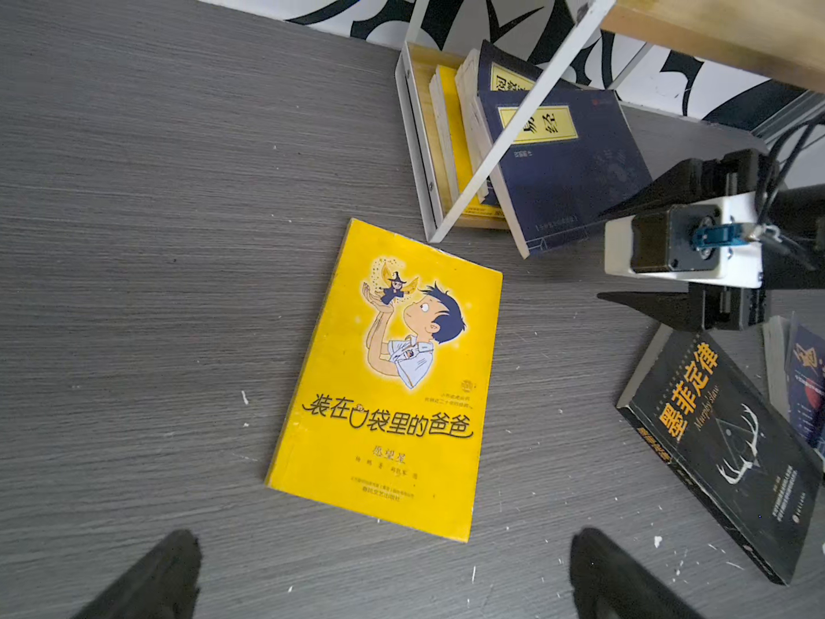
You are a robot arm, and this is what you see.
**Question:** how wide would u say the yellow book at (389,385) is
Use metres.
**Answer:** Just about 0.145 m.

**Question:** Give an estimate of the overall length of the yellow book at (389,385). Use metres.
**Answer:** My estimate is 0.211 m.

